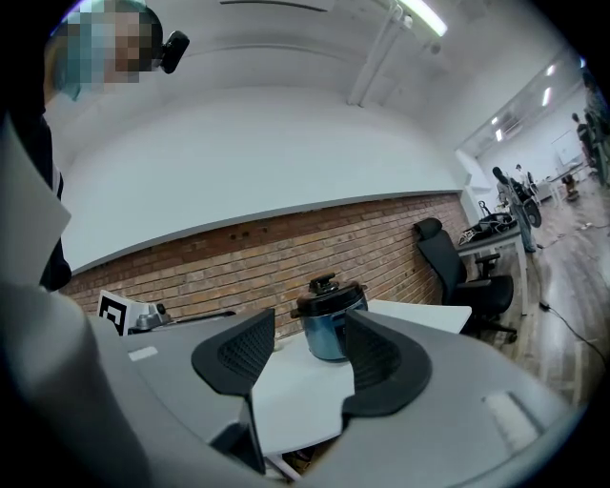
Query: how far apart the spot at [412, 314] and the spot at [311, 160]
(in millimetres) Reply in plain English.
Result: ~1033 mm
Query: Which is nearer to the camera, would you say: the spot at [315, 110] or the spot at [332, 171]? Reply in plain English.
Result: Looks like the spot at [332, 171].
Query: distance from camera to the spot at [215, 328] in millimetres? Reply in plain English.
Result: It's roughly 66 mm from the lens.
Query: I'd like to know the distance between the spot at [215, 328] and the spot at [332, 171]. (in millimetres) Reply in plain English.
Result: Best guess: 1021 mm.
Query: Which is closest to the camera between the spot at [311, 160] and the spot at [412, 314]? Reply in plain English.
Result: The spot at [412, 314] is closest.
Query: Say how far the spot at [315, 110] is from the spot at [396, 237]. (in millimetres) Reply in plain English.
Result: Looks like 1411 mm.
